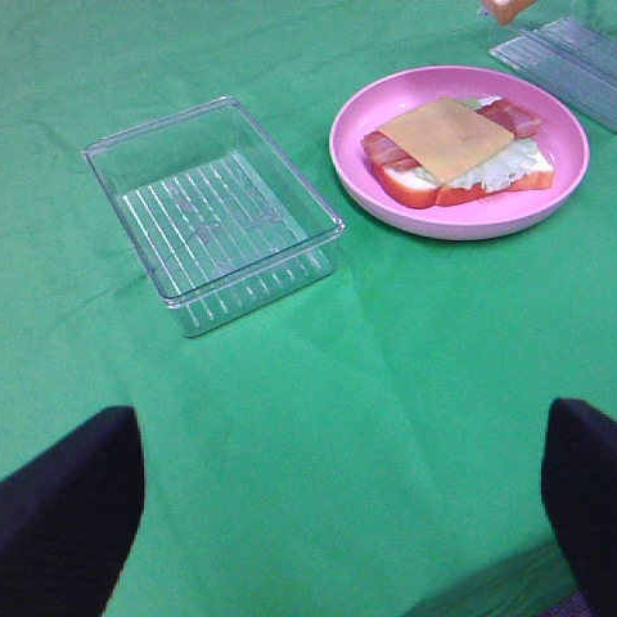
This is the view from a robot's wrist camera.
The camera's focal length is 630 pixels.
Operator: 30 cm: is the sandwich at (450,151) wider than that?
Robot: no
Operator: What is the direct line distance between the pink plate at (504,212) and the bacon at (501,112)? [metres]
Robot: 0.10 m
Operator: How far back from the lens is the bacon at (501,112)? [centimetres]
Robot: 54 cm
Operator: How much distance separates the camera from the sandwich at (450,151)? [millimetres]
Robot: 512 mm
